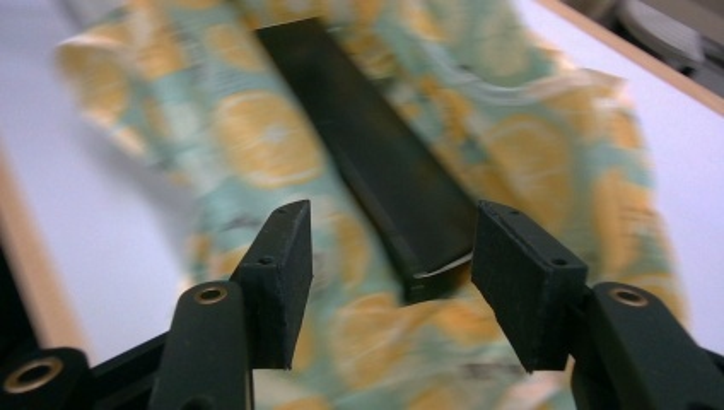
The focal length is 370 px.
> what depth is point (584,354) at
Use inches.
about 2.7 in
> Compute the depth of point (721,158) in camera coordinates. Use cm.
about 30.2 cm
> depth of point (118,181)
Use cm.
about 21.8 cm
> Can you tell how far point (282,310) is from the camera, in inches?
about 2.9 in
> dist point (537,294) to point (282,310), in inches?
about 2.0 in
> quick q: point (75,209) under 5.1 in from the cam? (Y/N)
N
